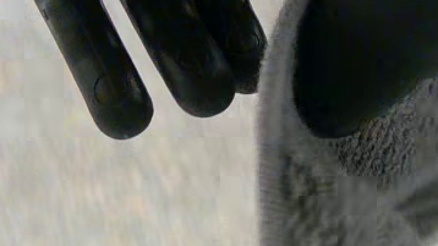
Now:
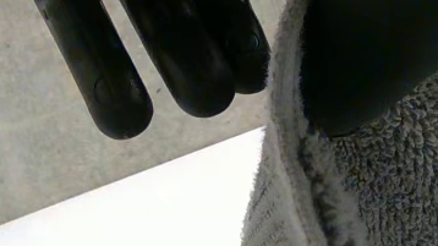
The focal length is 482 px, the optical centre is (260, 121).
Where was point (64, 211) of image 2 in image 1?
out of view
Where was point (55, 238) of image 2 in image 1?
out of view
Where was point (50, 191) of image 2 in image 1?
out of view
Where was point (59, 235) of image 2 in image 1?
out of view
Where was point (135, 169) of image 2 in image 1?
out of view
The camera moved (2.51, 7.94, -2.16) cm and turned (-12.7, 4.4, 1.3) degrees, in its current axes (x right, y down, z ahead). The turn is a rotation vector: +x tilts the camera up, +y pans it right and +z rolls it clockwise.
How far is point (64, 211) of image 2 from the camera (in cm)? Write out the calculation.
In image 1: out of view, so can't triangulate
Depth by eye ≈ 62.5 cm
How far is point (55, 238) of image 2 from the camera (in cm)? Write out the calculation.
In image 1: out of view, so can't triangulate
Depth by eye ≈ 53.8 cm
